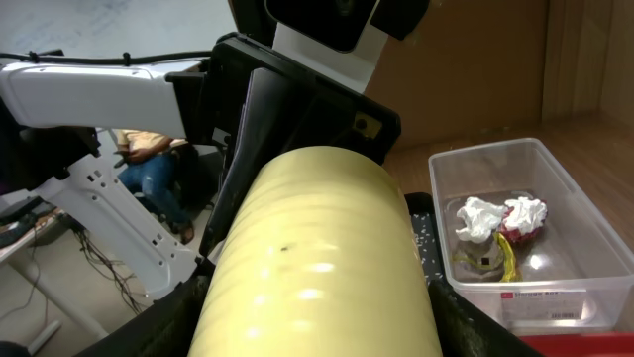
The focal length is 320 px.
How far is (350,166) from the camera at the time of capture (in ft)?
0.339

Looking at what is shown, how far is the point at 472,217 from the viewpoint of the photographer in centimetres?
52.7

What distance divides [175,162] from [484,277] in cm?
229.8

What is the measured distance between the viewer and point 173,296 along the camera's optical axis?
0.078 meters

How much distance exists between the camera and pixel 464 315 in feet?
0.229

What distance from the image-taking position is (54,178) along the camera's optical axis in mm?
326

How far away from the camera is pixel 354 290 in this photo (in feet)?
0.224

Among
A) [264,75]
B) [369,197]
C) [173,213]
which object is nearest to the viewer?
[369,197]

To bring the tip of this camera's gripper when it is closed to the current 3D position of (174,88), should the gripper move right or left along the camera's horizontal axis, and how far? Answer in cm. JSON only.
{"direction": "left", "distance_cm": 10.5}

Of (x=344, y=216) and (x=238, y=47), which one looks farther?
(x=238, y=47)

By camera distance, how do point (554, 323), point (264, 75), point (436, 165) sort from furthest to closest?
1. point (436, 165)
2. point (554, 323)
3. point (264, 75)

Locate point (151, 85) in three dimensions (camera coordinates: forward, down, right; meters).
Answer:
(0.245, -0.070, -0.125)

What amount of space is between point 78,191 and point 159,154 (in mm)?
2102

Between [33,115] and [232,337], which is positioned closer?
[232,337]

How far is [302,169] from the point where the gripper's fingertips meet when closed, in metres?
0.038

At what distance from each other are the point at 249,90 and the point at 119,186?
32.5 centimetres

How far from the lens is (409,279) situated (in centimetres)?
7.9

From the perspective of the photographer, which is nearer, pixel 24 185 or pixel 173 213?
pixel 24 185

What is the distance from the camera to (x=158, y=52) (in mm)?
2096

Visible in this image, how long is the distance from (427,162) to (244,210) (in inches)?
28.94

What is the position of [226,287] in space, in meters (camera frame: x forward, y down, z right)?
(0.077, 0.026, -0.021)

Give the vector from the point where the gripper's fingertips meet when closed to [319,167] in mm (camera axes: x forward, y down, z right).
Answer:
(6, -38, 2)

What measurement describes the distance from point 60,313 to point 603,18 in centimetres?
262.1

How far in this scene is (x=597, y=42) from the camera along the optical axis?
66.1 centimetres

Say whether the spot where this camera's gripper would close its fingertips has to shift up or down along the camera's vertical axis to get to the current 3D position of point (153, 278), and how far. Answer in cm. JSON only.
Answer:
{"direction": "down", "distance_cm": 9.0}

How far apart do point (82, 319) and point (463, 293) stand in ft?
4.854

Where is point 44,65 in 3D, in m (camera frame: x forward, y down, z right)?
(0.269, -0.094, -0.228)
